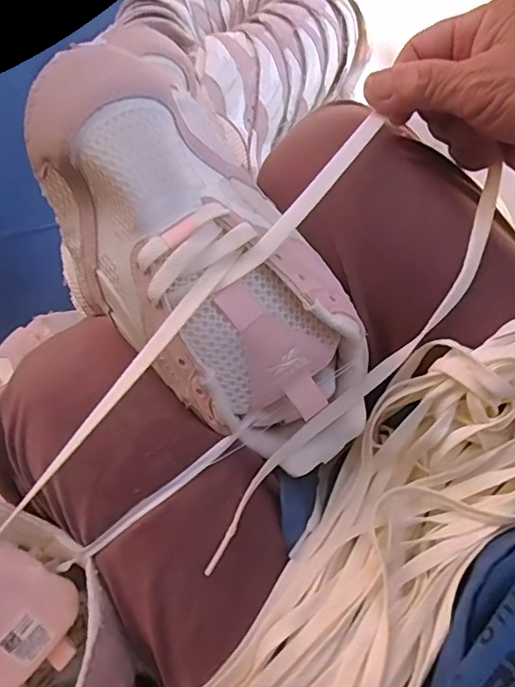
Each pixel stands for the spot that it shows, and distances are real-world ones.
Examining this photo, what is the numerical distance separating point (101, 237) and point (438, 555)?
0.779ft

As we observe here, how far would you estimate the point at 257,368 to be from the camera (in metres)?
0.251

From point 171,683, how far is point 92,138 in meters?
0.275

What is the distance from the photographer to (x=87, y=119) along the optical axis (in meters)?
0.214

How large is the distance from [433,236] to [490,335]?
59mm

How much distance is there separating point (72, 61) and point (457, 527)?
293mm

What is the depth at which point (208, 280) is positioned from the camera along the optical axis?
23.2 cm

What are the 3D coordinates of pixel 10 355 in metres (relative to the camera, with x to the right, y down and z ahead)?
(-0.229, 0.011, 0.482)

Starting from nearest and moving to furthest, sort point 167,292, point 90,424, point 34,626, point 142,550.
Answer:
point 90,424
point 167,292
point 142,550
point 34,626

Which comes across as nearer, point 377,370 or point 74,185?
point 74,185

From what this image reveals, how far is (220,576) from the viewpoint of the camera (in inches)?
10.29

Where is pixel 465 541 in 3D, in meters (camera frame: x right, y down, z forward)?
(0.110, 0.104, 0.273)

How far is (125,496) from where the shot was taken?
0.852 feet

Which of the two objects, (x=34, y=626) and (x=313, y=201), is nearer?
(x=313, y=201)

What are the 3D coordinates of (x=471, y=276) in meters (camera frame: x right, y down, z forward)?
(0.110, -0.034, 0.267)

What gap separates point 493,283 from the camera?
27.4 centimetres

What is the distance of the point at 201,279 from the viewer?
0.763 ft

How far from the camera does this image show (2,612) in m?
0.320

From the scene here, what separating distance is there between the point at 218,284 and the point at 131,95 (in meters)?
0.087

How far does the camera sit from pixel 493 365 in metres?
0.258

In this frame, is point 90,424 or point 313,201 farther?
point 313,201

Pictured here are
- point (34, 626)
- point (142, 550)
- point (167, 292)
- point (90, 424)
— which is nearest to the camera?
point (90, 424)

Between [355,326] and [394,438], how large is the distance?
3.11 inches
